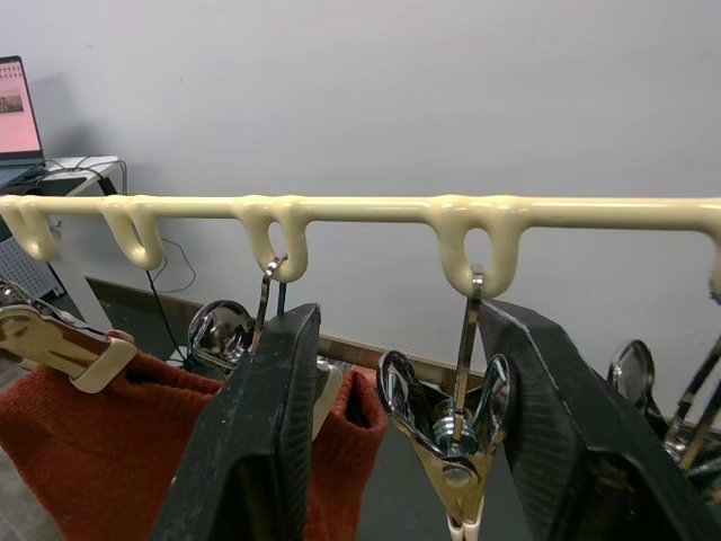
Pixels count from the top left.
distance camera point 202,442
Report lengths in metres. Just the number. 0.061
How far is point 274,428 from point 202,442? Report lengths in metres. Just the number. 0.011
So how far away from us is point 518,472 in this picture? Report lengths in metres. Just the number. 0.077
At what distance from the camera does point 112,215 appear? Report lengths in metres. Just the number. 0.117
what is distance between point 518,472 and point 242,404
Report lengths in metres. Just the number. 0.050
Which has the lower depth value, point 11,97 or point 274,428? point 274,428
